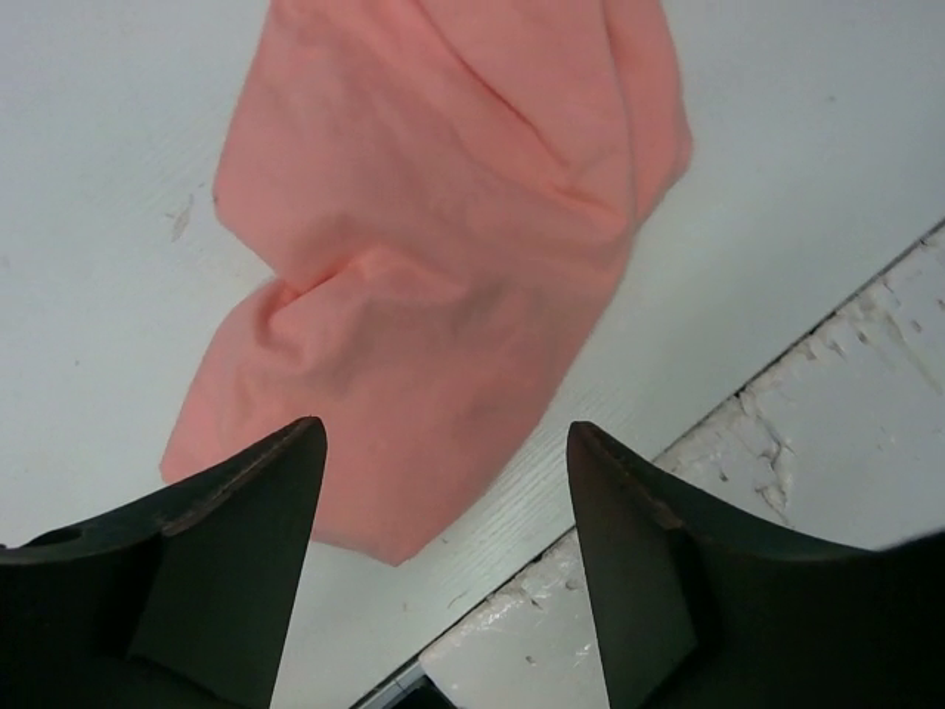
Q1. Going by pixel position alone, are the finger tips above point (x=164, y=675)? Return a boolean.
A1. true

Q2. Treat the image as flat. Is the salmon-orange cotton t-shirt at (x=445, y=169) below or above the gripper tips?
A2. above

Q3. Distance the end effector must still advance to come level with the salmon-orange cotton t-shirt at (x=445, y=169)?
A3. ~0.196 metres

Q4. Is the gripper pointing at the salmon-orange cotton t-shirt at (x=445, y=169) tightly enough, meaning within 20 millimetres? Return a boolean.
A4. false

